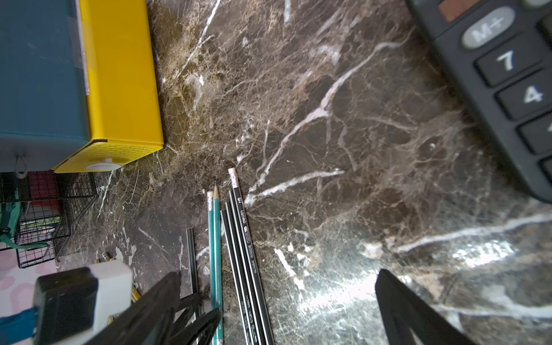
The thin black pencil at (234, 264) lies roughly twelve centimetres from the fingertips.
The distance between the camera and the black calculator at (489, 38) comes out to nine centimetres.
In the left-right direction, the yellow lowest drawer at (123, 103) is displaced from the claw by seventeen centimetres to the left.
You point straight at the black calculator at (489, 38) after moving ten centimetres to the right and ten centimetres up.
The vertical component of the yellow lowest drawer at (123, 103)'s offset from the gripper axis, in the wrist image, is six centimetres up.
